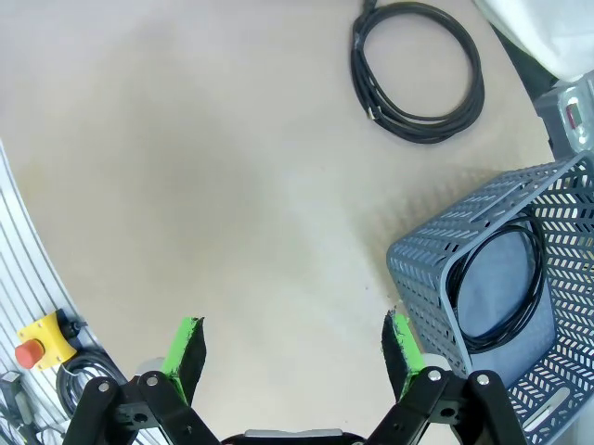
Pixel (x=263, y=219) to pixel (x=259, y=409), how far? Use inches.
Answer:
8.2 inches
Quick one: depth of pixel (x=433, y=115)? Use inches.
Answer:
12.9 inches
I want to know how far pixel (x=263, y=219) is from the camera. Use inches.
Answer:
12.4 inches
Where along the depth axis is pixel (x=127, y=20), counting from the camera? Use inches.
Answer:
11.0 inches
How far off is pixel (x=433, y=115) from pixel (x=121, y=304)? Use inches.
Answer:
15.1 inches
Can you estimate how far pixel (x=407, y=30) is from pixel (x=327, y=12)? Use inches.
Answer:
3.7 inches
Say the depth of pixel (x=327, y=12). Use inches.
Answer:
12.0 inches
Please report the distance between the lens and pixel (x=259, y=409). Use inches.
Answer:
13.0 inches
